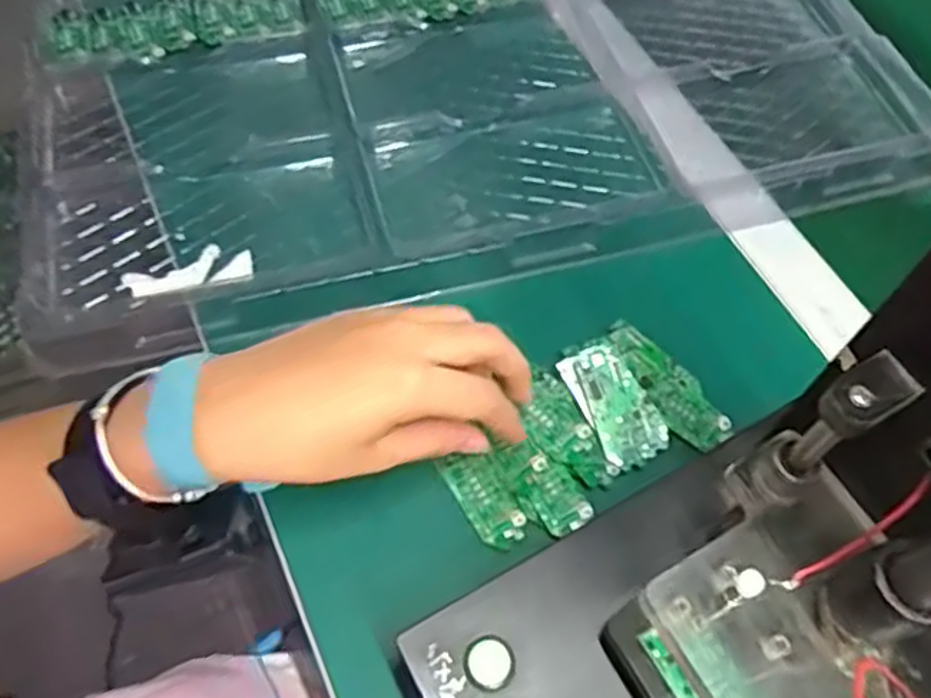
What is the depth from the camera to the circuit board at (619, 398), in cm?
40.1
